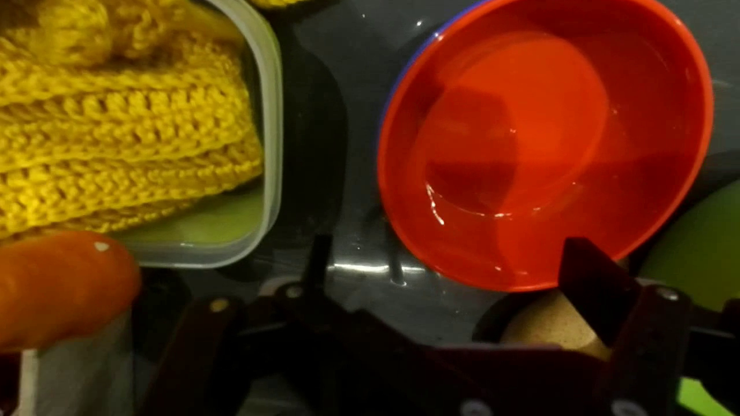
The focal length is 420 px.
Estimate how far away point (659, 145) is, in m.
0.198
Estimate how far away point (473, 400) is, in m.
0.071
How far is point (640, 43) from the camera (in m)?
0.180
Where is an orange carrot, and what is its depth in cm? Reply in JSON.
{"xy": [64, 289], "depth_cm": 13.3}
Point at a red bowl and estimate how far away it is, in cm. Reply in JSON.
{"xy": [520, 133], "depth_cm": 21.8}
